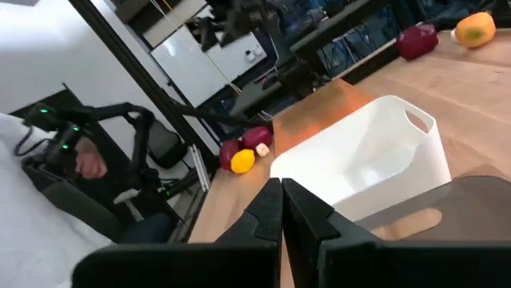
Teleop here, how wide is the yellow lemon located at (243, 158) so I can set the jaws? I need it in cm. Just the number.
6.0
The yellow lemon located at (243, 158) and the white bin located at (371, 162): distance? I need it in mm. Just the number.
350
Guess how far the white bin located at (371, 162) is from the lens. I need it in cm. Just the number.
39.0
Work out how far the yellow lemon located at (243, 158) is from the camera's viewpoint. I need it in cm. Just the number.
66.9
